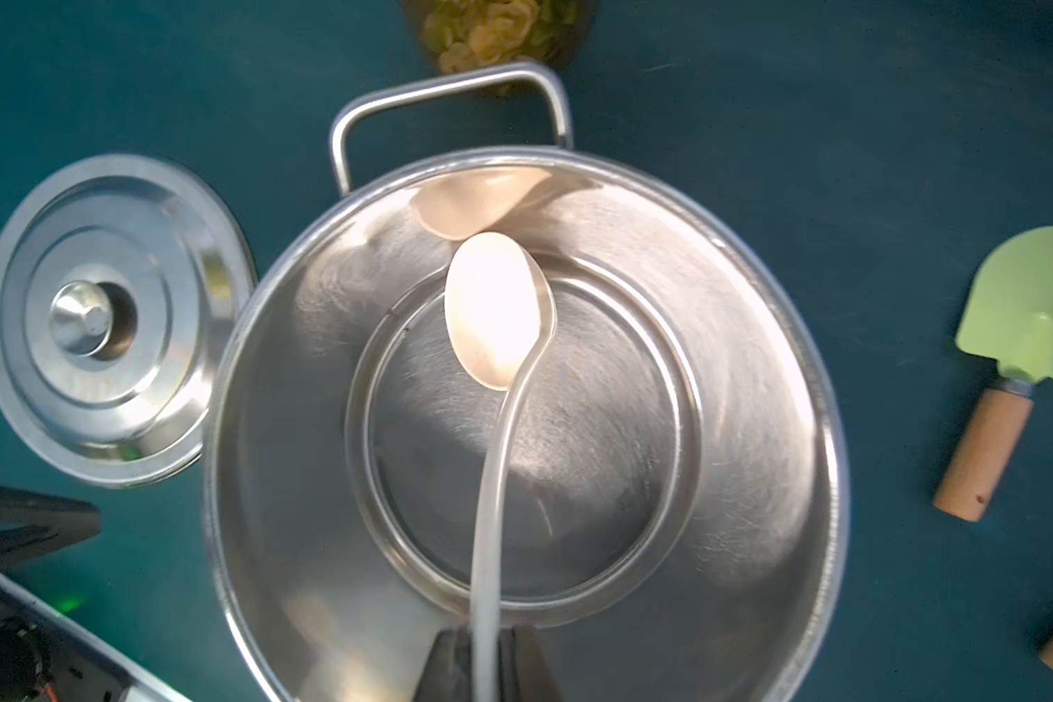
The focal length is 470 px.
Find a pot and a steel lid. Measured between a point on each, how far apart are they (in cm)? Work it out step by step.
Pot: pixel (679, 485), depth ≈ 33.7 cm
Steel lid: pixel (118, 270), depth ≈ 38.2 cm
Gap in the image plane ≈ 46.5 cm
Depth gap = 38.2 - 33.7 = 4.5 cm
Straight-line distance = sqrt(gap in the image plane^2 + depth gap^2) = sqrt(46.5^2 + 4.5^2) = 46.7 cm
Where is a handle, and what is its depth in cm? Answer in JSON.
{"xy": [999, 419], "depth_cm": 30.3}
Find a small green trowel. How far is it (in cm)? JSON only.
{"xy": [1013, 285], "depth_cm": 30.9}
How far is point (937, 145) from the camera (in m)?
0.319
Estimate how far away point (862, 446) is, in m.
0.329
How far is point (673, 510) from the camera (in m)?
0.338
